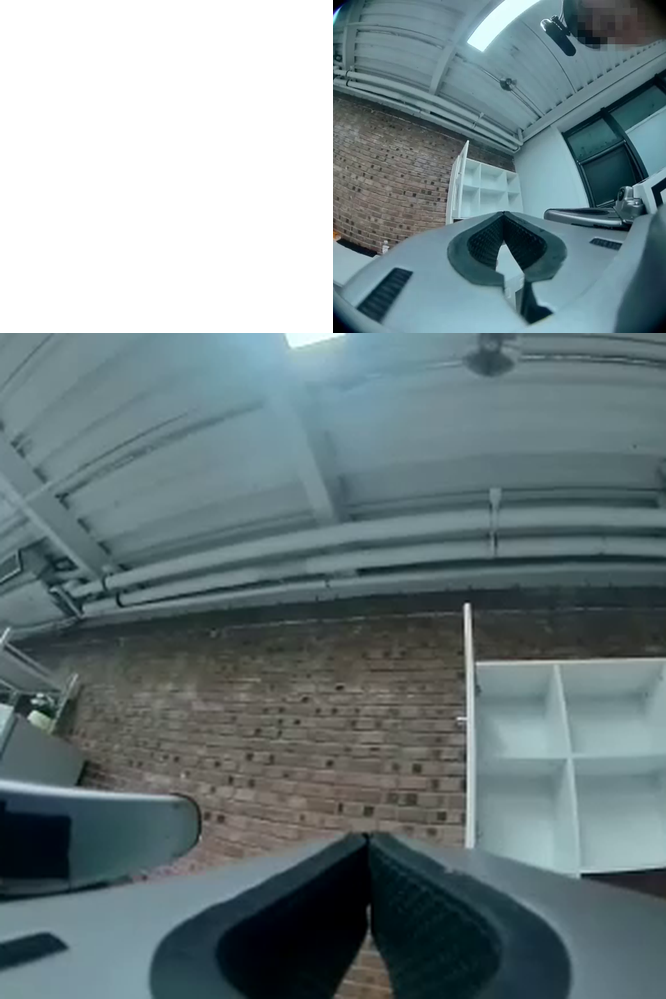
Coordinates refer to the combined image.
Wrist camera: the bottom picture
(1) What's the camera depth reading for the door at (469, 730), in m? Roughly is fine. Digits only.
Solution: 0.7
(2) The spot at (230, 727) is how far from the camera, in m? Roughly is fine. Digits only.
Solution: 1.6
(3) Can you tell me whether the spot at (422, 604) or the spot at (577, 627) is closer to the camera?
Solution: spot at (577, 627)
(4) How far into the scene is the spot at (399, 666), counting from the camera, in m? Roughly is fine. Digits only.
Solution: 1.5
(5) I want to know how far the spot at (220, 457) is from the camera. Use m. Roughly is fine. Digits only.
Solution: 1.6
